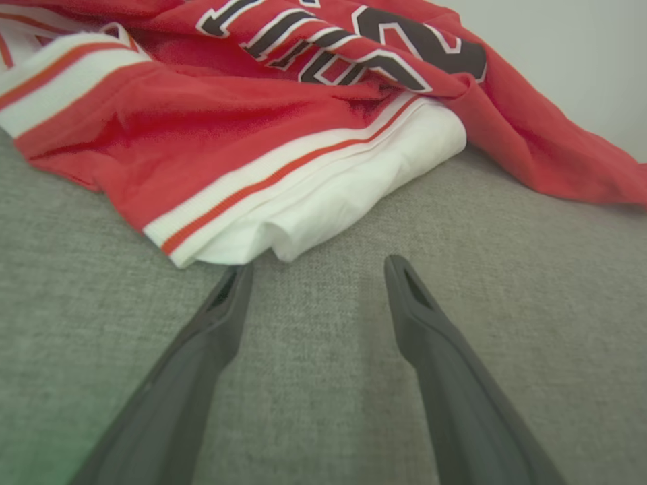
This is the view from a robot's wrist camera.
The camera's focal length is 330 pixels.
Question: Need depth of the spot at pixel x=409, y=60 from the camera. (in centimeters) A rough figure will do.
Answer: about 15 centimeters

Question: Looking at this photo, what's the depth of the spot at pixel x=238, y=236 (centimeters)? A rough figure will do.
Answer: about 10 centimeters

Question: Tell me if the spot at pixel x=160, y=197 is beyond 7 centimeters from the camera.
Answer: yes

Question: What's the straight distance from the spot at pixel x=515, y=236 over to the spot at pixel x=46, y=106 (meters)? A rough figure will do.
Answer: about 0.19 meters

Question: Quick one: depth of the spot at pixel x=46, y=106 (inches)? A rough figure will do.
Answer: about 4 inches

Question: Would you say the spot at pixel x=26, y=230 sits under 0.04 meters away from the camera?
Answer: no

